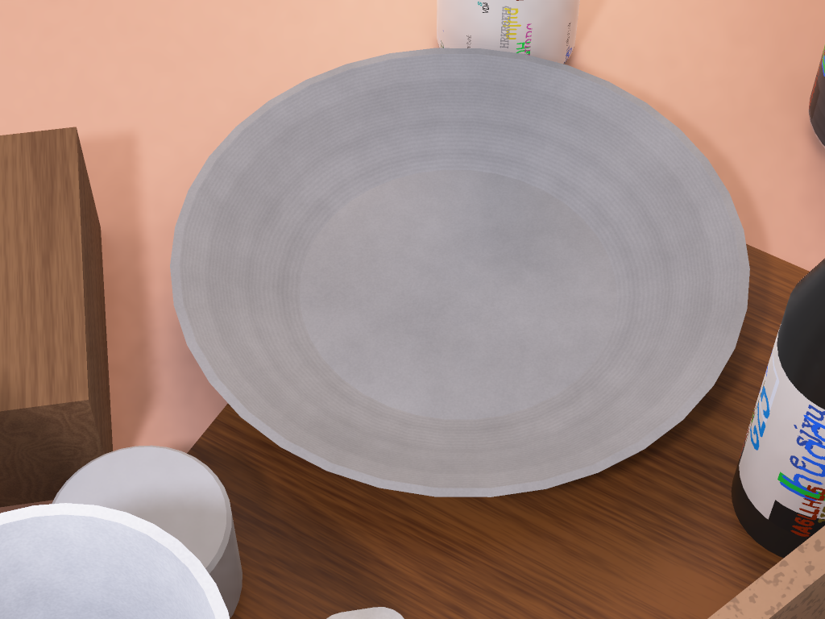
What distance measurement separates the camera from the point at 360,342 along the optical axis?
1.690 feet

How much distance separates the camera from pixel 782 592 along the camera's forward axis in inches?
15.04

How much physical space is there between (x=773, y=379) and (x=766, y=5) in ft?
0.788

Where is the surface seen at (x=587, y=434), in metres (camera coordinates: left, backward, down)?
(-0.053, -0.480, 0.038)

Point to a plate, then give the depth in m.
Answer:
[460, 272], 0.533 m

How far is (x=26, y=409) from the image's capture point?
446 mm

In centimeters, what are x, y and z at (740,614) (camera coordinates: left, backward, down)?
(-7.9, -37.8, 7.3)

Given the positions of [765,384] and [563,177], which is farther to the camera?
[563,177]

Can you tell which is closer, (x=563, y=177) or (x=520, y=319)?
(x=520, y=319)

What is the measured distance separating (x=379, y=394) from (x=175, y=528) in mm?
93

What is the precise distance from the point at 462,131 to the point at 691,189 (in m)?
0.086

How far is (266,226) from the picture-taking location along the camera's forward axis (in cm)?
53.6

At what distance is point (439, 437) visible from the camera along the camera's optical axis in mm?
488

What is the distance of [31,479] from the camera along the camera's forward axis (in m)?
0.475

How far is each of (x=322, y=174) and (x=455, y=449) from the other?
0.122 meters

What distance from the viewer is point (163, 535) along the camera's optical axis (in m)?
0.358

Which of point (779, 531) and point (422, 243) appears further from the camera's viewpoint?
point (422, 243)

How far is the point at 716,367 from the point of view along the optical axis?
1.587 feet
